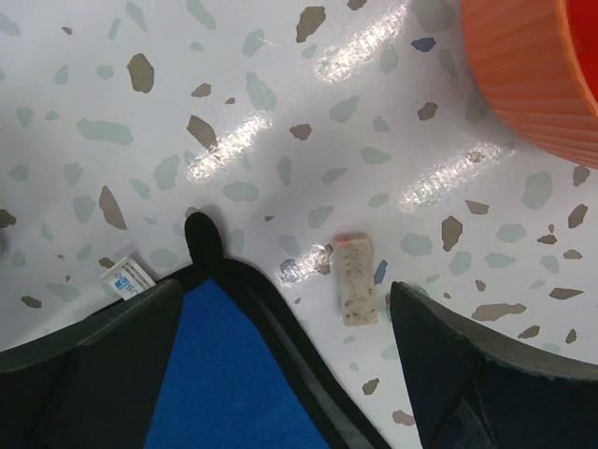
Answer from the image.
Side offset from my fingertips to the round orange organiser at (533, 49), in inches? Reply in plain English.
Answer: Close to 2.9 in right.
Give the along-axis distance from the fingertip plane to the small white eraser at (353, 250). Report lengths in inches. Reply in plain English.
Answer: 1.7 in or so.
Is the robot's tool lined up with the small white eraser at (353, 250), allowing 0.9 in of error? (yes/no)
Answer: No
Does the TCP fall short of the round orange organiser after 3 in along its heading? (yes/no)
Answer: No
